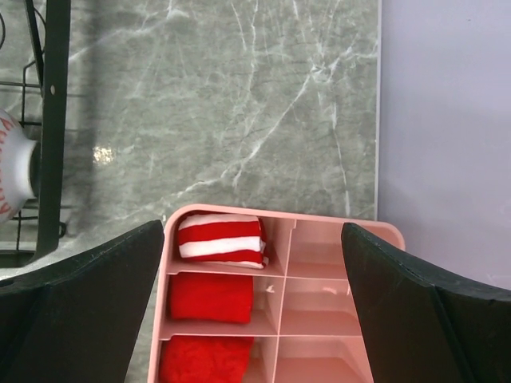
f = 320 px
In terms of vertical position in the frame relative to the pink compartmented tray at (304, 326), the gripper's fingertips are further up.
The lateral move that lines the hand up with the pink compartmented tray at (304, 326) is 2 inches to the right.
